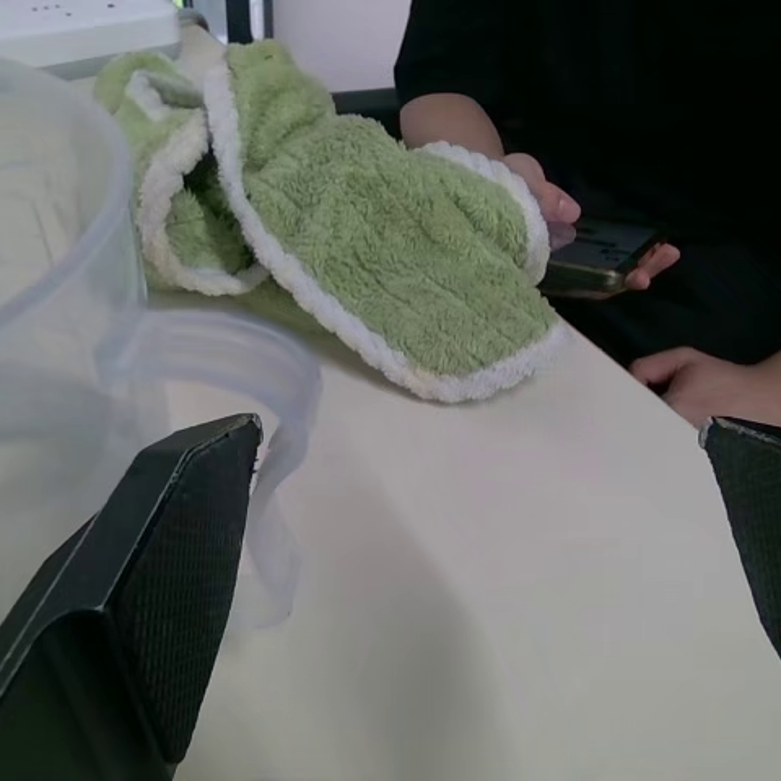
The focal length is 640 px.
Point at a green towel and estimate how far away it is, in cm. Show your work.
Pixel: (285, 204)
Endpoints: (283, 320), (367, 121)
Apparent size = √((367 − 283)² + (320 − 121)²) = 216 px
Physical size ≈ 7.3 cm
Depth = focal length × physical size ÷ apparent size = 640 × 7.3 ÷ 216 = 21.6 cm
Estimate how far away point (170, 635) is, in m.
0.067
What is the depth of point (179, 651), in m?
0.069
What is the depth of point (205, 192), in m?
0.211
